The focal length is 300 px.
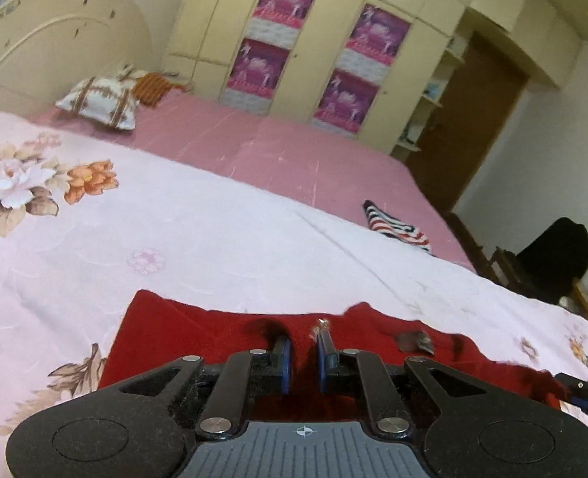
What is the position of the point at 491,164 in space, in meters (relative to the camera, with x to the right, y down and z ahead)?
(2.170, -0.875, 2.760)

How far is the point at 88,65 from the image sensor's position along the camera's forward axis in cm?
108.2

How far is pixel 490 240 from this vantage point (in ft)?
8.449

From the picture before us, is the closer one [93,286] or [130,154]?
[93,286]

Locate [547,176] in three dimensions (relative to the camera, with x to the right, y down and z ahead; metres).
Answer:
(2.279, -0.631, 1.977)

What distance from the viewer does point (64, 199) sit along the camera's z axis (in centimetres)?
22.7

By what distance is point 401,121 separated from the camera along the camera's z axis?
7.456 feet

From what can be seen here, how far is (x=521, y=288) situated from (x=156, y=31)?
3.081 m

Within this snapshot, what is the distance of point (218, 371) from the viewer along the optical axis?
0.087 meters

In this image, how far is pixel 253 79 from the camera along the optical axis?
2129 mm

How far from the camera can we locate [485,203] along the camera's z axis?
276.6cm

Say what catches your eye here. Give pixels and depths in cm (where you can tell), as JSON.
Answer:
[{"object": "striped folded cloth", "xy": [398, 226], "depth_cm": 100.0}, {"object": "flat red knitted garment", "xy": [232, 338]}, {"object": "bed cover", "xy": [183, 228], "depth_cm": 26.3}, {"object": "pale floral bedsheet", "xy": [208, 236], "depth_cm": 26.7}]

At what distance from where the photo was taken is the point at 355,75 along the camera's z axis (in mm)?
2076

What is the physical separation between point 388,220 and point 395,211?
133 millimetres

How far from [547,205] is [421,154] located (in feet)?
4.521

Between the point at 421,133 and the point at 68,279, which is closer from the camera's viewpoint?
the point at 68,279

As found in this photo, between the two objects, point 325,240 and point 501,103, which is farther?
point 501,103

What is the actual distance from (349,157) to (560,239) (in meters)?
1.764
